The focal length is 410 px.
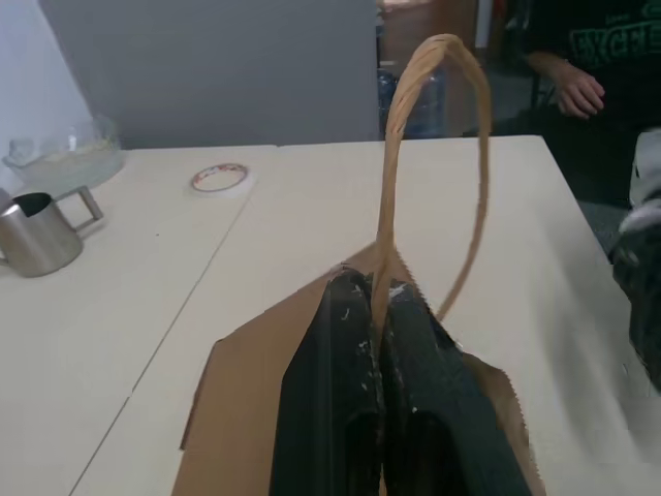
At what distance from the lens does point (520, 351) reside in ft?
1.032

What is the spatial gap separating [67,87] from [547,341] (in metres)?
0.868

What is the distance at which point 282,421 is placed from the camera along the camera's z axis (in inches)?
2.37

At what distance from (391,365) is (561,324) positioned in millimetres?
319

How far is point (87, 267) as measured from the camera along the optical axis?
47.9 centimetres

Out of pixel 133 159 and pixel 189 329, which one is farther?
pixel 133 159

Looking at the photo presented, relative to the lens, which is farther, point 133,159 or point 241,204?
point 133,159

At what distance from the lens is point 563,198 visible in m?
0.463

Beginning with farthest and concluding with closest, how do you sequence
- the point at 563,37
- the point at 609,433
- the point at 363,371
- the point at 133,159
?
the point at 563,37 → the point at 133,159 → the point at 609,433 → the point at 363,371

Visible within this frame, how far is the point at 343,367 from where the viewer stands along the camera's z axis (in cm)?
6.2

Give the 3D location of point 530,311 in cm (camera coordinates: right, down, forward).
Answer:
(16.5, 5.0, 34.4)

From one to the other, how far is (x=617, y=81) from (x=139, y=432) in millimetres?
1170

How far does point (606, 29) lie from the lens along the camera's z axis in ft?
3.005

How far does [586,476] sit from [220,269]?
35.5cm

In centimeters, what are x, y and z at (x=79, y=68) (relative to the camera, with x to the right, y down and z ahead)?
(-46.5, -33.6, 74.8)

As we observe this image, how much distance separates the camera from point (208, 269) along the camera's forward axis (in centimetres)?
44.6

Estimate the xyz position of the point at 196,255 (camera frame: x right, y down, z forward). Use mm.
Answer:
(-154, 5, 469)

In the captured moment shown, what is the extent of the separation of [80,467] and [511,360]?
0.320 metres

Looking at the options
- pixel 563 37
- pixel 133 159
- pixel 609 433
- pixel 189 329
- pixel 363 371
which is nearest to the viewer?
pixel 363 371

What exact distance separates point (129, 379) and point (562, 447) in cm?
32.4

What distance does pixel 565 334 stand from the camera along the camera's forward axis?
1.055 feet

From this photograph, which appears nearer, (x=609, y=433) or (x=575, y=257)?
(x=609, y=433)

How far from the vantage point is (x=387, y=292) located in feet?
0.249
